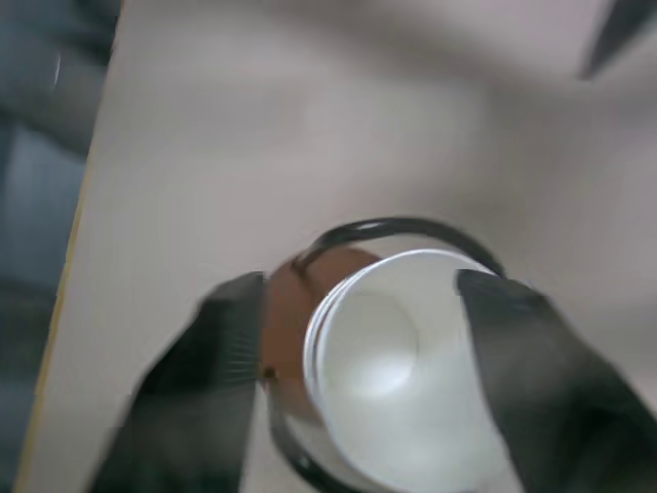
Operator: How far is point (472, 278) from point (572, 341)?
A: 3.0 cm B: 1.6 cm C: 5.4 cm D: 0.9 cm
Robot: A
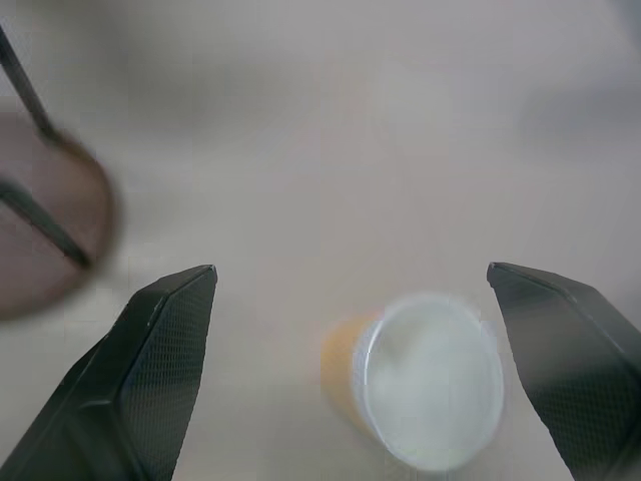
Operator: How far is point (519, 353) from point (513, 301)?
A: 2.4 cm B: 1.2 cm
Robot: B
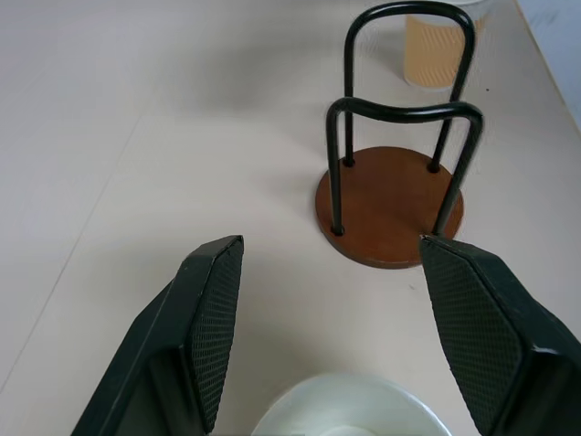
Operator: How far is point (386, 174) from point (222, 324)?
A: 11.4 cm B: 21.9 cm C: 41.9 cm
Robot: B
